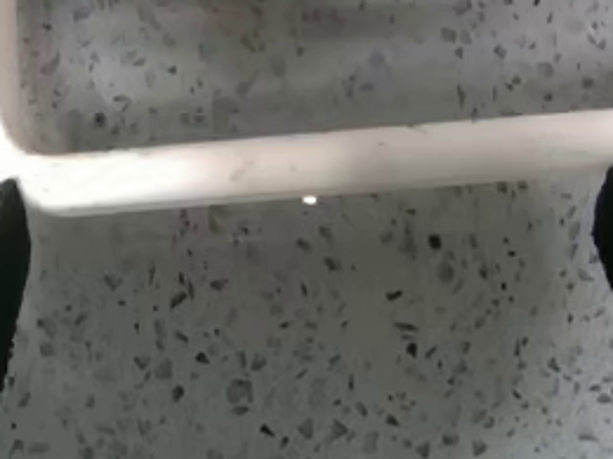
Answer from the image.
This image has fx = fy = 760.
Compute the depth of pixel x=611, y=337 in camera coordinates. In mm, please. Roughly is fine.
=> 165 mm
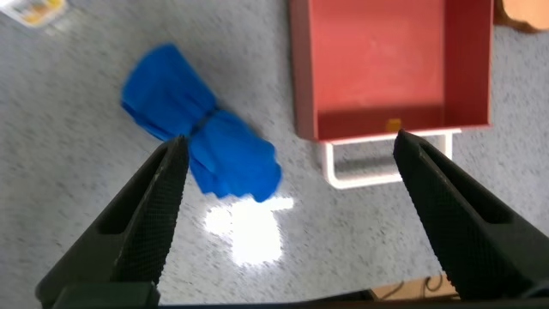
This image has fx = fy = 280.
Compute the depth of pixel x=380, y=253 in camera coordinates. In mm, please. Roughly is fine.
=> 348 mm
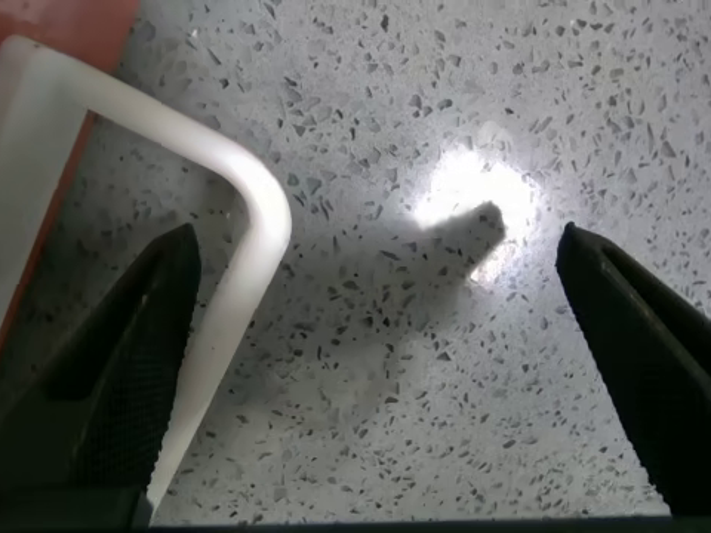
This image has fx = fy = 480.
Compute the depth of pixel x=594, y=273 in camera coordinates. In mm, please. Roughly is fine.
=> 104 mm
